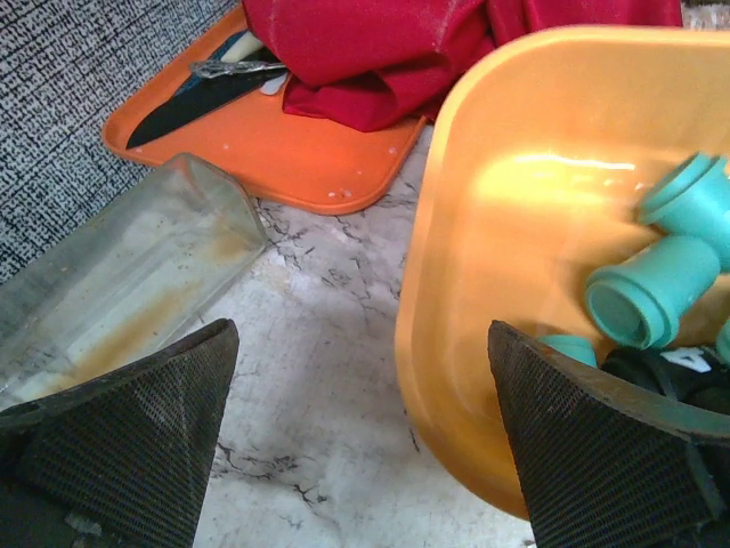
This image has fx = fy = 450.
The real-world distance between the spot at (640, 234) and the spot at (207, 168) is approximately 215 mm.
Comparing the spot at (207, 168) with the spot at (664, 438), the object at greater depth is the spot at (207, 168).
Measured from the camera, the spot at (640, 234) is 214 mm away.
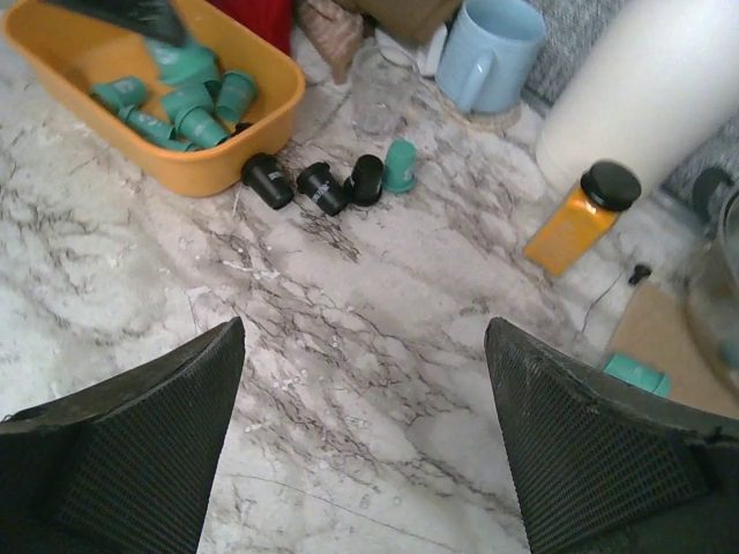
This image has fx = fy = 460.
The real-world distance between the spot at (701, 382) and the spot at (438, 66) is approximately 408 mm.
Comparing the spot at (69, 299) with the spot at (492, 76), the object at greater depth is the spot at (492, 76).
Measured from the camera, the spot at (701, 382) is 382 mm away.
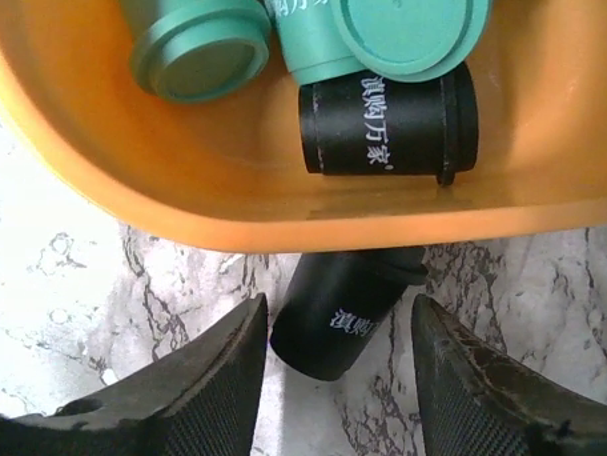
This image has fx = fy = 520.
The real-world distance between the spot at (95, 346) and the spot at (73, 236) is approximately 33 mm.
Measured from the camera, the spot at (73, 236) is 156 mm away.
